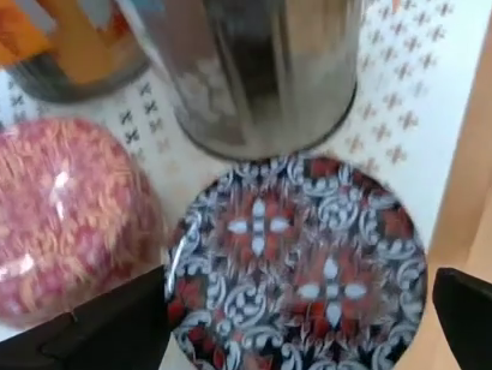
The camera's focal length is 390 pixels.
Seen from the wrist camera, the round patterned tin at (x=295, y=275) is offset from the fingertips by 4 millimetres left.
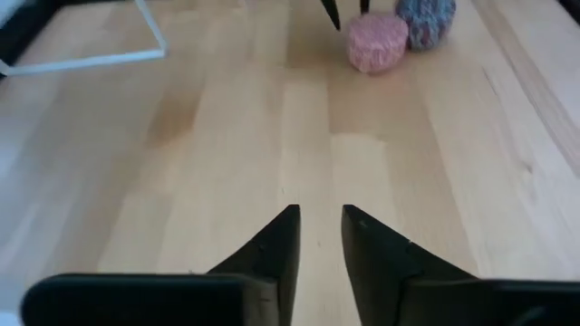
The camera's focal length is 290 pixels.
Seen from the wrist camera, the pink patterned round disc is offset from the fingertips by 75 millimetres right.
